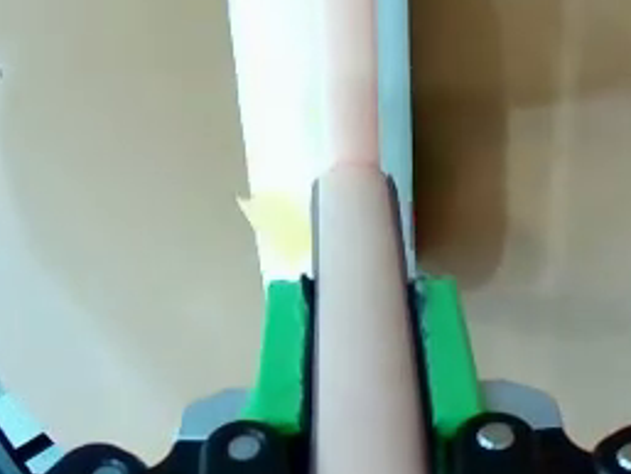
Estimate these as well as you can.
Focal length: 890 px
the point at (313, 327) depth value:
0.148 m
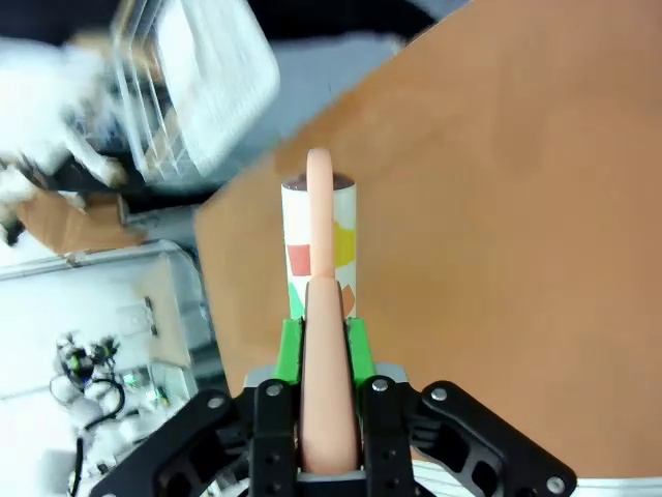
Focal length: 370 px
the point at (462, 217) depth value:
0.435 m
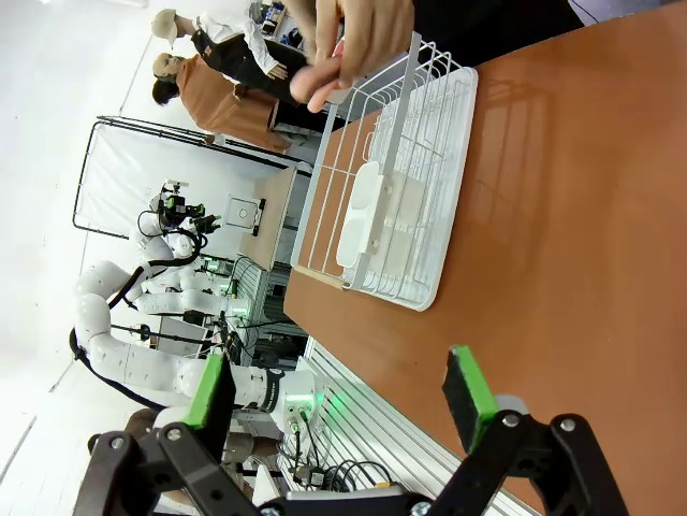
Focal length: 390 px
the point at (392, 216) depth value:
0.550 m
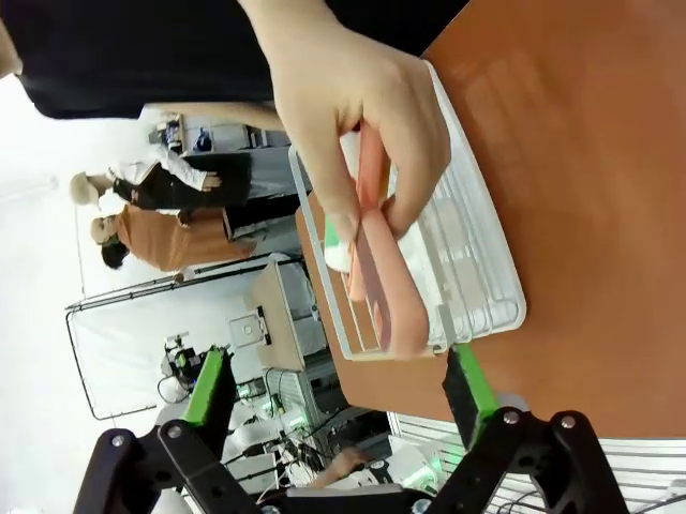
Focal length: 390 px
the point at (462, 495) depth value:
0.078 m
